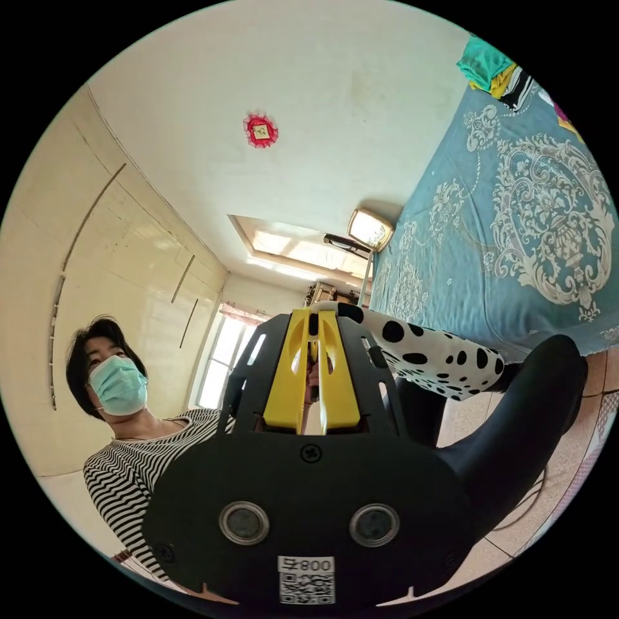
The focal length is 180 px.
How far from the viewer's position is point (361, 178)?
54.54 inches

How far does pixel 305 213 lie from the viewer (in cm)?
217.4

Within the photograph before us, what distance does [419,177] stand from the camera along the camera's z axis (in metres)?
1.119

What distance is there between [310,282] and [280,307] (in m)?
1.236

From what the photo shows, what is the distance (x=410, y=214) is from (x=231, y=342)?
553.6 centimetres

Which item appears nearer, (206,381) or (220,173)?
(220,173)

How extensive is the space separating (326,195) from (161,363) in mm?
4869

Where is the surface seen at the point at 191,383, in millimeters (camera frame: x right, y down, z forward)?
(-3745, 2119, 4684)

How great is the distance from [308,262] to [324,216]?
65.63 inches

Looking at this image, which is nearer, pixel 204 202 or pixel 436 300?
pixel 436 300

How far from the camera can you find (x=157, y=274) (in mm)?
2828

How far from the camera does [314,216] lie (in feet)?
7.191

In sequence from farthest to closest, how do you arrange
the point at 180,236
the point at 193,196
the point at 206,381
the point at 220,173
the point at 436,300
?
1. the point at 206,381
2. the point at 180,236
3. the point at 193,196
4. the point at 220,173
5. the point at 436,300

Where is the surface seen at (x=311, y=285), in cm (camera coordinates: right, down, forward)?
(-0.1, -75.4, 449.7)

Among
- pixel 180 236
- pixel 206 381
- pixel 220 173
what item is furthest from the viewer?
pixel 206 381

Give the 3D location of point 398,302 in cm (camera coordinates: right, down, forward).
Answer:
(64.7, -9.8, 124.9)

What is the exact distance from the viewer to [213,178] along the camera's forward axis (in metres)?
1.790

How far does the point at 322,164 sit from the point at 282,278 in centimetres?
351.0

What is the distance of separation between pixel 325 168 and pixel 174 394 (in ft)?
19.796

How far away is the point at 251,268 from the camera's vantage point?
15.420 feet

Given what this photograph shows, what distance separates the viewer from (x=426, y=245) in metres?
0.983

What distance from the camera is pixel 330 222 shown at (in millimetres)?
2203
